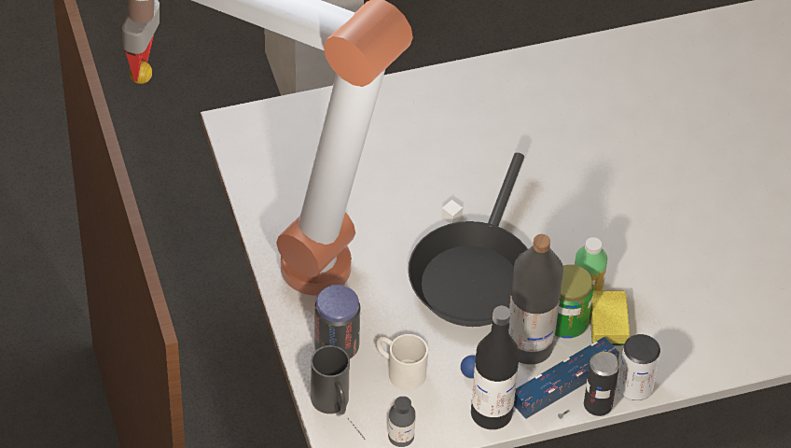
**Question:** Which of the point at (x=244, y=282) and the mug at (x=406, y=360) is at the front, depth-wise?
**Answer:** the mug at (x=406, y=360)

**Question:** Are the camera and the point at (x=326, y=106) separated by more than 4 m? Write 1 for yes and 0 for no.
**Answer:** 1

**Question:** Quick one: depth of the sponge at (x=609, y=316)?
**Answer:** 4.57 m

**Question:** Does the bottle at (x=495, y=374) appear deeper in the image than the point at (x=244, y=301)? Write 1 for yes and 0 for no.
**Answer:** 0

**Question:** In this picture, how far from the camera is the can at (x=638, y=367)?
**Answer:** 4.41 m

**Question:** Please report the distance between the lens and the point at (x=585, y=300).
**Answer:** 4.50 m

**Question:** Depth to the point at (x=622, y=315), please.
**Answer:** 4.57 m

